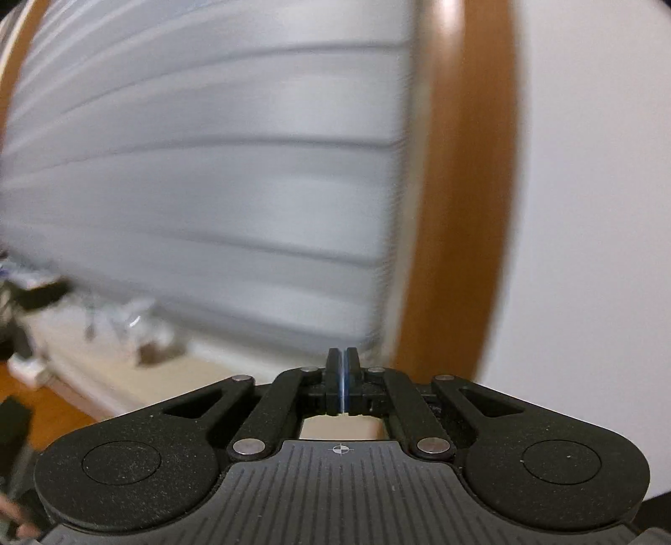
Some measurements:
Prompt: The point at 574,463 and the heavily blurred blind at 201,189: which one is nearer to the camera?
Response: The point at 574,463 is closer to the camera.

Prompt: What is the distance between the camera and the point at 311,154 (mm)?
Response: It's about 323 mm away.

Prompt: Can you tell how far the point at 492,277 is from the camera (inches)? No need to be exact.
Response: About 9 in.

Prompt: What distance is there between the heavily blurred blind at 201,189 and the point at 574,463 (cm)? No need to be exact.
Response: Roughly 42 cm in a straight line.

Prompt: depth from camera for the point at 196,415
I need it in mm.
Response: Maybe 72 mm.

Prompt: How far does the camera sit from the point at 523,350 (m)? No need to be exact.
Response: It's roughly 0.24 m from the lens.

